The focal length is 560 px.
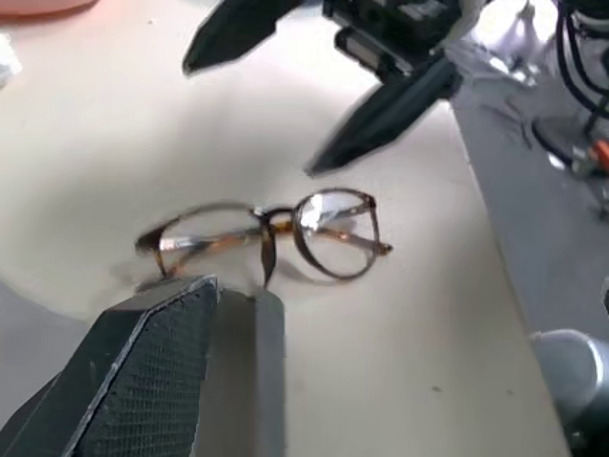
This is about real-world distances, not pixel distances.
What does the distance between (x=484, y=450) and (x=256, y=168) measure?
0.189 m

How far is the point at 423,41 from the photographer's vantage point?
0.787 ft

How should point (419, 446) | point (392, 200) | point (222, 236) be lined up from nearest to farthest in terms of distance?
point (419, 446) < point (222, 236) < point (392, 200)

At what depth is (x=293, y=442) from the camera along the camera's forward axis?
204 mm

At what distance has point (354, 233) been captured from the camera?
30.1 cm

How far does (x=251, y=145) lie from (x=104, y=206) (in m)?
0.099

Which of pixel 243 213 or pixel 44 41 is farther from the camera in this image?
pixel 44 41

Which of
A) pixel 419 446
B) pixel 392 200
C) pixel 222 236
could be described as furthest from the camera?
pixel 392 200

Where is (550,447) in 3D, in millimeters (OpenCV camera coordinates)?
(106, 95, 230)

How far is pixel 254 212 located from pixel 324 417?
11.6 cm

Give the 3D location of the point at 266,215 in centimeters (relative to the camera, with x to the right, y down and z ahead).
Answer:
(-1.9, -0.7, 28.5)

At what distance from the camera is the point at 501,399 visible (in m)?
0.243

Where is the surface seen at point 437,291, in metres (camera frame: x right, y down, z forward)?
(0.069, 0.033, 0.285)

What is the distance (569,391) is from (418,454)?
0.802ft

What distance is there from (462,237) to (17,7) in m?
0.308

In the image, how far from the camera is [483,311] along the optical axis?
0.283 metres

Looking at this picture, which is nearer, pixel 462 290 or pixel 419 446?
pixel 419 446

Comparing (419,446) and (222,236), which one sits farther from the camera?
(222,236)

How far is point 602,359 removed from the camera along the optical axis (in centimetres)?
40.2

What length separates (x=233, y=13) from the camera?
24.0 centimetres

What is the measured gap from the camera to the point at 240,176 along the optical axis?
1.024ft

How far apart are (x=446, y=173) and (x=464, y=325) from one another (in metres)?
0.134

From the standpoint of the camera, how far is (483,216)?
1.140 ft
